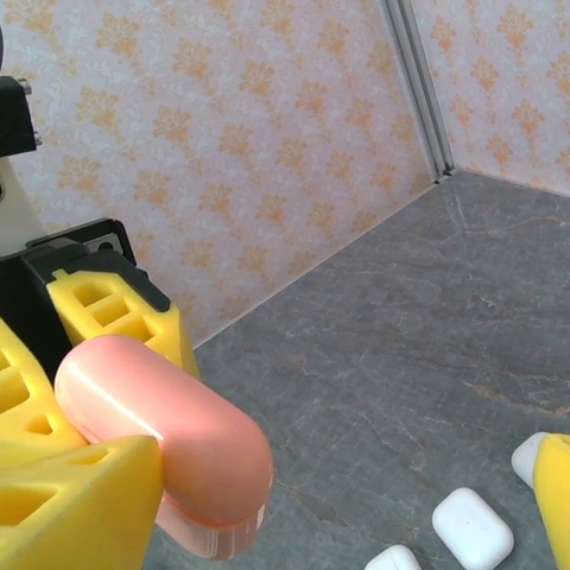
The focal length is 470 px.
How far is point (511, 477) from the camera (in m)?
0.384
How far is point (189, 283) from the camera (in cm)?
76.0
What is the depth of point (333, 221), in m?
0.850
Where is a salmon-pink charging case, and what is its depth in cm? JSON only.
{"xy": [118, 388], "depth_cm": 10.2}
